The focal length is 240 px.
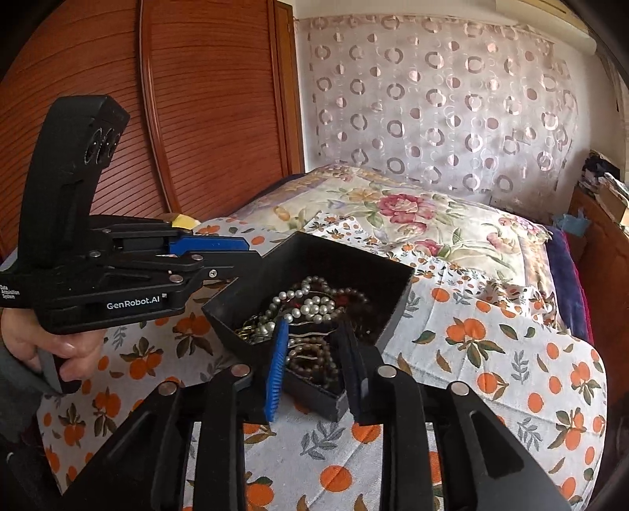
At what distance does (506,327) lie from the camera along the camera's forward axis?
18.6 cm

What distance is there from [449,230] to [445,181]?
112.6 centimetres

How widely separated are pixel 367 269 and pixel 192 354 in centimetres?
18.5

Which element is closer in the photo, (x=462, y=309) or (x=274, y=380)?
(x=274, y=380)

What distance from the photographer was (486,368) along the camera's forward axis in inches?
6.30

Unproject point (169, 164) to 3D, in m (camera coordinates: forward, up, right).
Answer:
(0.724, 0.372, -0.533)

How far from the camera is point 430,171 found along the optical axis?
1.70m

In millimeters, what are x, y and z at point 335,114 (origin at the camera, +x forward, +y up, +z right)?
(1833, 1331, 192)

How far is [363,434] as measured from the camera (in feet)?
0.46

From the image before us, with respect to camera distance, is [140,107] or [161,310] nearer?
[161,310]

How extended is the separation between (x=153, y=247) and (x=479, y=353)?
0.28 metres

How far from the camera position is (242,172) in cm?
105.6

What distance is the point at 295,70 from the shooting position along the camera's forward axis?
5.455 ft

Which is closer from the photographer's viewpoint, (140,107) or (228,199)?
(140,107)

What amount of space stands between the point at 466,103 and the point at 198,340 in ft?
6.64

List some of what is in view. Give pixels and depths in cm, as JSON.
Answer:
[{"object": "wooden wardrobe", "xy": [177, 98], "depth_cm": 63.0}]

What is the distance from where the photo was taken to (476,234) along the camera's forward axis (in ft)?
2.64

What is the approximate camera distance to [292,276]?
0.26m
